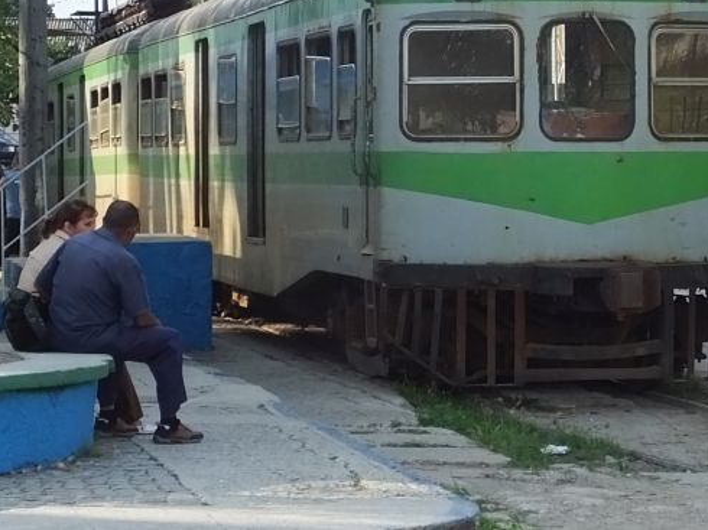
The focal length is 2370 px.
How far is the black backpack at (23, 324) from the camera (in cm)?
1229.7
